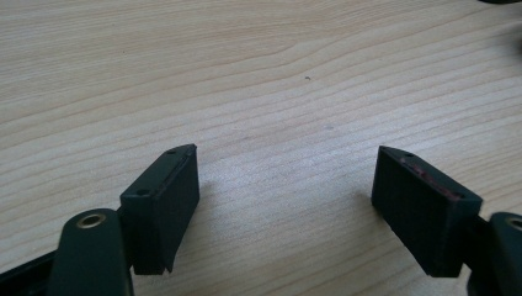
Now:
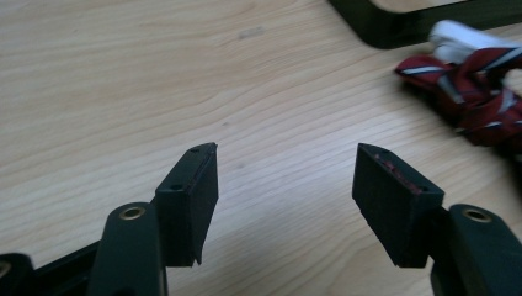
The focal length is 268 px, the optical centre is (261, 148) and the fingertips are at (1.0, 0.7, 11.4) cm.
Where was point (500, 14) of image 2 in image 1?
out of view
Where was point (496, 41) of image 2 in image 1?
out of view
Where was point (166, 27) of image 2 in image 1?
out of view
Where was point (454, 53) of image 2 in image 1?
out of view
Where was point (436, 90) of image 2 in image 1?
out of view
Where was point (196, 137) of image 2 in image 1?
[273, 90]
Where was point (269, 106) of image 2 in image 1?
[358, 61]
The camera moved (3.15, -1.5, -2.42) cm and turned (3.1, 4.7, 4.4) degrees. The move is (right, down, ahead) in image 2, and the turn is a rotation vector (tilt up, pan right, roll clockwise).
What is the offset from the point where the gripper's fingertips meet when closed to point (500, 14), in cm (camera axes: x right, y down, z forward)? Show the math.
Same point in image 1: out of view, so can't triangulate
Depth ≈ 21.7 cm
Right of the camera ≈ 19.5 cm
Down from the camera ≈ -10.9 cm
Offset = (right, down, depth) − fingertips = (19.5, -10.9, 21.7) − (1.0, 0.7, 11.4) = (18.5, -11.6, 10.3) cm
Between the fingers? no
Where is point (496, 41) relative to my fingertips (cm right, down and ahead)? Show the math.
Same point in image 1: out of view, so can't triangulate
Depth ≈ 17.2 cm
Right of the camera ≈ 15.3 cm
Down from the camera ≈ -6.9 cm
Offset = (right, down, depth) − fingertips = (15.3, -6.9, 17.2) − (1.0, 0.7, 11.4) = (14.3, -7.6, 5.8) cm
Between the fingers? no
